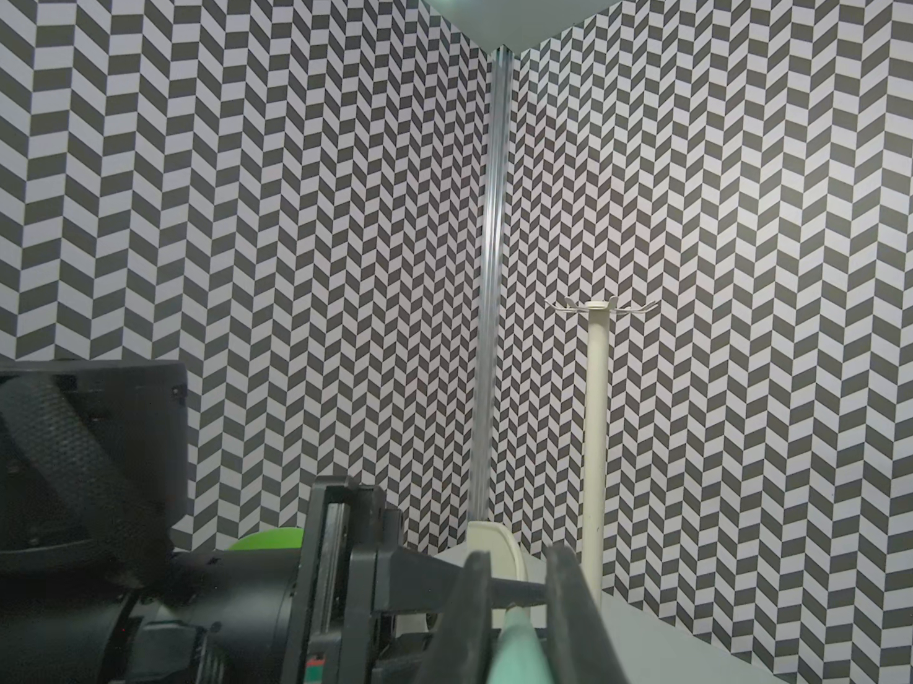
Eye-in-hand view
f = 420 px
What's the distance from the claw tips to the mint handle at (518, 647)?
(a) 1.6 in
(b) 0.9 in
b
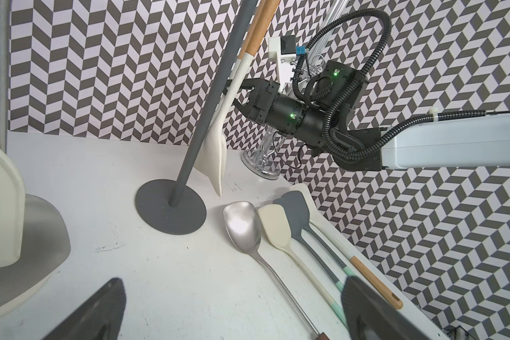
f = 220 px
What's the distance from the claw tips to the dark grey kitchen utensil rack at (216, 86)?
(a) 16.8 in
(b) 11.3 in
b
